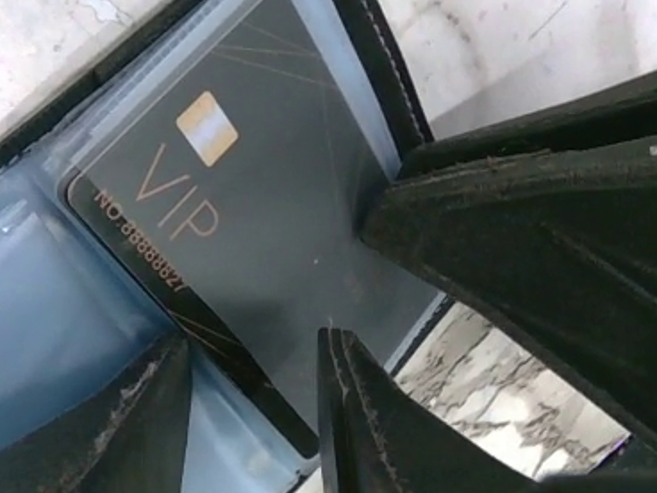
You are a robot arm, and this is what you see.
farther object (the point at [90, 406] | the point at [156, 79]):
point at [156, 79]
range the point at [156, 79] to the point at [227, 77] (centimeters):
1.4
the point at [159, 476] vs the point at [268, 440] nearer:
point at [159, 476]
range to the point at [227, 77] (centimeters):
13.9
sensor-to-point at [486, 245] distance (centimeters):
14.7
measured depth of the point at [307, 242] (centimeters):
15.9
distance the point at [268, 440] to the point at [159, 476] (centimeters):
5.8
